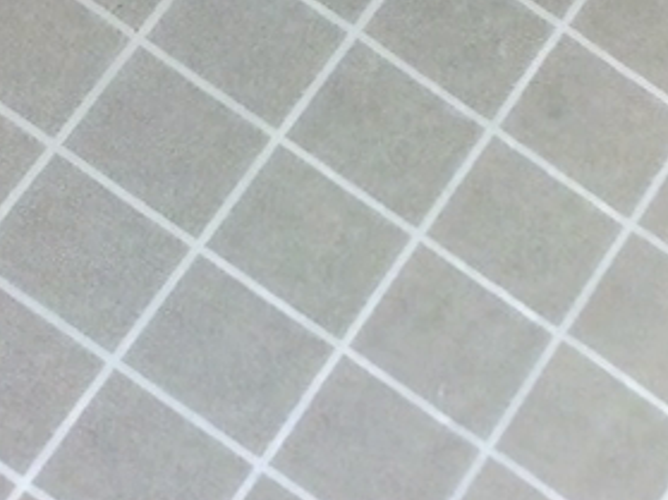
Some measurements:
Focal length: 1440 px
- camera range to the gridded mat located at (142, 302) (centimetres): 38.9
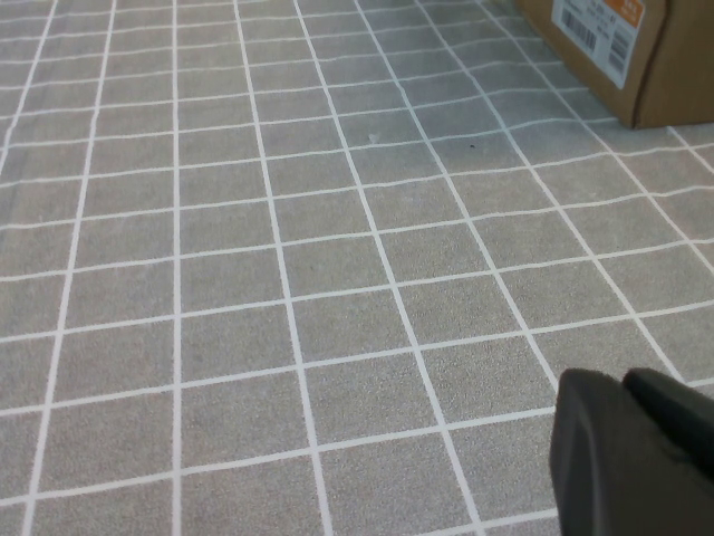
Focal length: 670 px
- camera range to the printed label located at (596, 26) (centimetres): 42.2
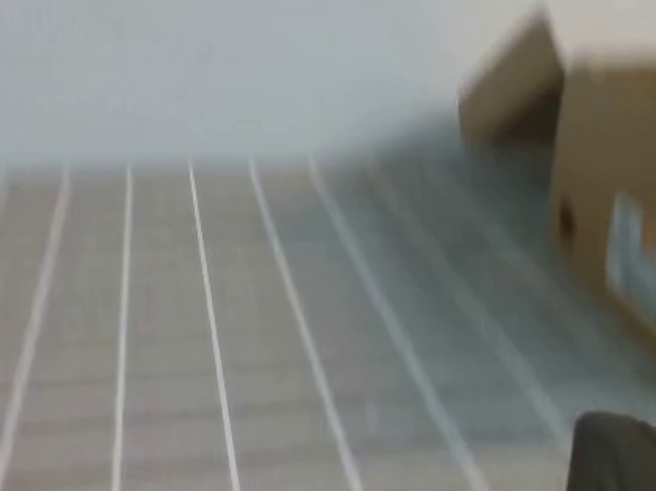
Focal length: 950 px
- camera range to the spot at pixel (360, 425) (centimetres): 42.7
